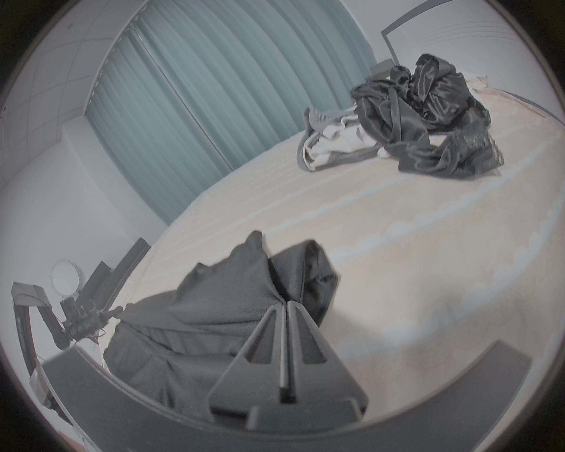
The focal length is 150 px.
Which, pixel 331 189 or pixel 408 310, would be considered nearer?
pixel 408 310

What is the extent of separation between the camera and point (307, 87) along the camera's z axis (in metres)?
1.03

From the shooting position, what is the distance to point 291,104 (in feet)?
3.70

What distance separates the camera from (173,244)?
0.53 m

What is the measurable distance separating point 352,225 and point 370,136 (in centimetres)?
16.7

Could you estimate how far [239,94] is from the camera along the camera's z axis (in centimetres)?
107.0

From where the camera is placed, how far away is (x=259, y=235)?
8.53 inches

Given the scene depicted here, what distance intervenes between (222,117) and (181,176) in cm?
82.6

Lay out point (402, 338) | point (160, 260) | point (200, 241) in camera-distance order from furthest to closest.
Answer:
point (160, 260)
point (200, 241)
point (402, 338)

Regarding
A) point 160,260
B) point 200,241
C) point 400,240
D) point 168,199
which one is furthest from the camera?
point 168,199

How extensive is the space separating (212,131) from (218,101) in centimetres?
30.1

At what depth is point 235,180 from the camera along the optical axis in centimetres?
79.3

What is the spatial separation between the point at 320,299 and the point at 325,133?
26.8cm

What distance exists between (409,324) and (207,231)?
0.43 meters

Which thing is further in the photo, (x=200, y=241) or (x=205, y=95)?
(x=205, y=95)

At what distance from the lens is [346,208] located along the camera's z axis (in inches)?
6.77

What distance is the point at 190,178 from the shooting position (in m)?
1.55

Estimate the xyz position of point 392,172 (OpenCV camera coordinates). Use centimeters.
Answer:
(14.8, -7.3, 17.1)

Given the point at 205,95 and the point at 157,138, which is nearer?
the point at 205,95

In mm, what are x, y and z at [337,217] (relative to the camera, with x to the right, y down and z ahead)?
(63, -11, 169)

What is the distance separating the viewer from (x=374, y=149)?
0.690 feet

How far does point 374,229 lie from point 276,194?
21.8 centimetres

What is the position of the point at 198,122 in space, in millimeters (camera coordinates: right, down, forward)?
(-830, -1022, 1201)
